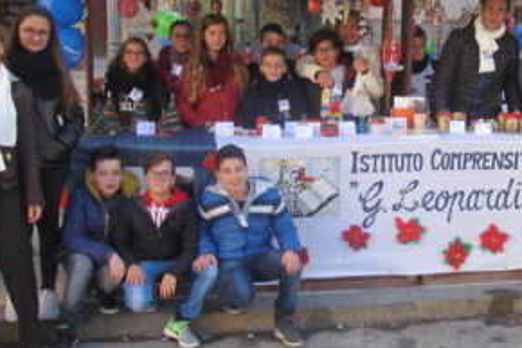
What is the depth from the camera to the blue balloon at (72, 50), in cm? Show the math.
Edges: (64, 27), (75, 68)
Physical size across the line of sight ≈ 30.3 cm
Size in the image = sqrt((75 - 64)^2 + (68 - 27)^2) = 42 px
Focal length ≈ 870 px
Depth = focal length * physical size / size in the image = 870 * 30.3 / 42 = 627.6 cm
